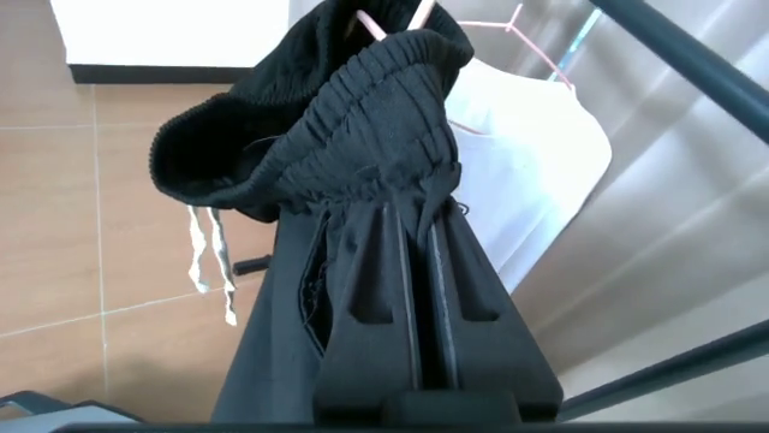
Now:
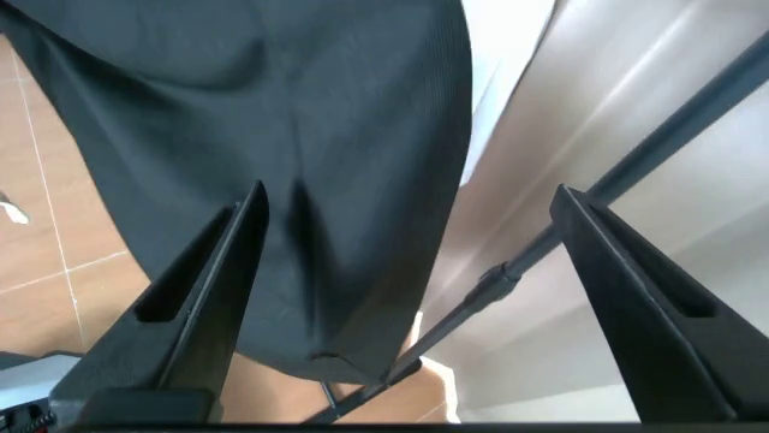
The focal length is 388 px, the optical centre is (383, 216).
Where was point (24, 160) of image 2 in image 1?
[85, 201]
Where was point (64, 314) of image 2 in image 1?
[93, 357]
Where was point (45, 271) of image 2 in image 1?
[83, 311]
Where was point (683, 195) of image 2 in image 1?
hidden
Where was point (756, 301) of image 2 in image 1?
out of view
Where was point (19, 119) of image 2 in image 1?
[89, 162]
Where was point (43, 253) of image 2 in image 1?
[85, 293]
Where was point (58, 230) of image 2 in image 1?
[102, 272]
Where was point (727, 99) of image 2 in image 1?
[761, 346]
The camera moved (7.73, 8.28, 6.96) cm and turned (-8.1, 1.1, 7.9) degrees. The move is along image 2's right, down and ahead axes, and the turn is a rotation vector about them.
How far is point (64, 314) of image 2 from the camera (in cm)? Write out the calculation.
Same point in image 1: (93, 357)
Lens distortion: small
Corrected for the turn = (93, 357) rotated by (8.1, -1.1, -7.9) degrees = (113, 336)
Shift in x = 113 − 64 = 49 px
Pixels from centre = 113 − 383 = -270 px
Depth = (focal length × move right − pixels from centre × move ahead) ÷ shift = (388 × 7.73 − (-270) × 6.96) ÷ 49 = (2999.24 − (-1879.2)) ÷ 49 = 4878.44 ÷ 49 = 99.6 cm
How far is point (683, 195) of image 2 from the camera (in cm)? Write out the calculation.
Same point in image 1: hidden, so can't triangulate
Estimated depth ≈ 48.2 cm
